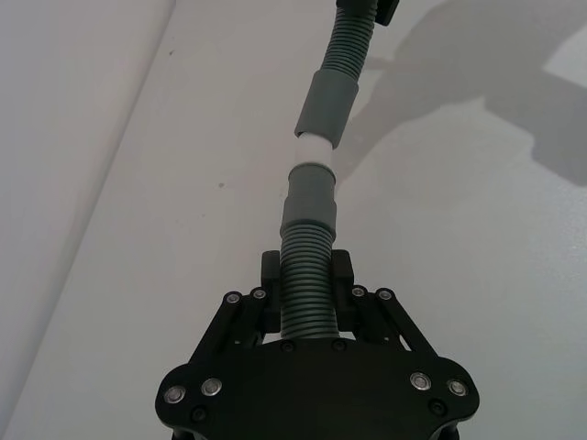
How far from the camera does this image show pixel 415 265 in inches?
8.90

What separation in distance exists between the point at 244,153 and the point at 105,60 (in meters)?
0.291

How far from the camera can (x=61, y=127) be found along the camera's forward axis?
417 mm

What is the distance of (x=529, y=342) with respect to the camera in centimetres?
18.5

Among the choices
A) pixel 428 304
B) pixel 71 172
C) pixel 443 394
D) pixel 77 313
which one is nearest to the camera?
pixel 443 394

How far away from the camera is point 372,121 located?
304 mm

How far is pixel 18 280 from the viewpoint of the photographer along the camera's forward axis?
364 millimetres

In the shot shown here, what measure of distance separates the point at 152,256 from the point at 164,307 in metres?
0.051

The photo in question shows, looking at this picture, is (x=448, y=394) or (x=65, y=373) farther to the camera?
(x=65, y=373)

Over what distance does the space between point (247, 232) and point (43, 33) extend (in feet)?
1.143

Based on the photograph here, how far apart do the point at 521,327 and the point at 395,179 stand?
12.1 cm

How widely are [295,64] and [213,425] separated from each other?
373 mm

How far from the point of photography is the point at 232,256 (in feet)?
0.913

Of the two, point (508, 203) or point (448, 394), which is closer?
point (448, 394)

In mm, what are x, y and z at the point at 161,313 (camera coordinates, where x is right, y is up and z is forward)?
(-100, -74, 270)

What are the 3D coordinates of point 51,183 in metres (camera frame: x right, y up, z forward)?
(-0.273, 0.034, 0.402)

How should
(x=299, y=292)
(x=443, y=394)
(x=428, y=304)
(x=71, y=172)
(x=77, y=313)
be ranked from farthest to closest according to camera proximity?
(x=71, y=172)
(x=77, y=313)
(x=428, y=304)
(x=299, y=292)
(x=443, y=394)

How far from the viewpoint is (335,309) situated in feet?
0.490

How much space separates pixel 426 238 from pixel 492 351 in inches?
2.96

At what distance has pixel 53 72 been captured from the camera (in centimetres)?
41.2

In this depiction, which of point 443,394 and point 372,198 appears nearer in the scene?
point 443,394

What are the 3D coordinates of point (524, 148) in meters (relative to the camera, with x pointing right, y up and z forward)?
(0.157, 0.045, 0.246)

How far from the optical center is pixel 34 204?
0.383 metres
